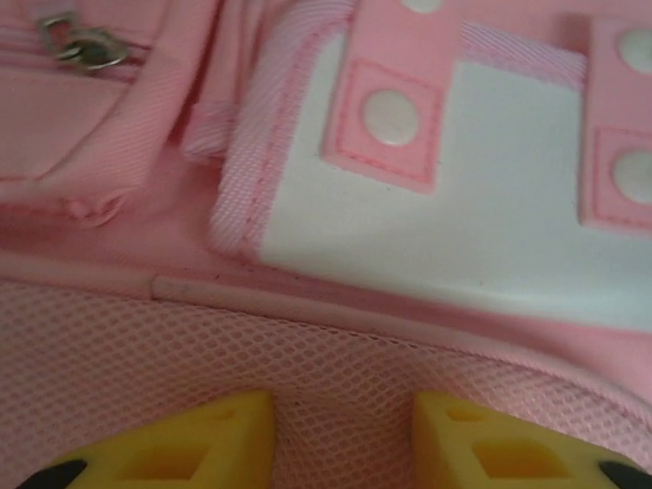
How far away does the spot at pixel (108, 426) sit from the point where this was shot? 8.8 cm
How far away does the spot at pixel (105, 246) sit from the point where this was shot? 9.5 cm
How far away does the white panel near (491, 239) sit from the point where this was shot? 9.8 cm
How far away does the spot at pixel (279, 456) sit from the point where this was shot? 8.8 cm
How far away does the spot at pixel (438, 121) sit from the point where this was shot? 10.0 cm
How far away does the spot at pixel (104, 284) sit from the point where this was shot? 8.8 cm
